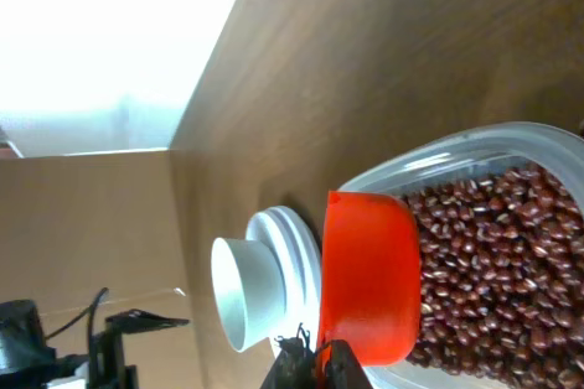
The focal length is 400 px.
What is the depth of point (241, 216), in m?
0.640
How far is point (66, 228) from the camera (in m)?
1.070
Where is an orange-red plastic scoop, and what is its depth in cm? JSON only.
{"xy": [370, 316], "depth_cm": 11.2}
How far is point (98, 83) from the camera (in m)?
0.730
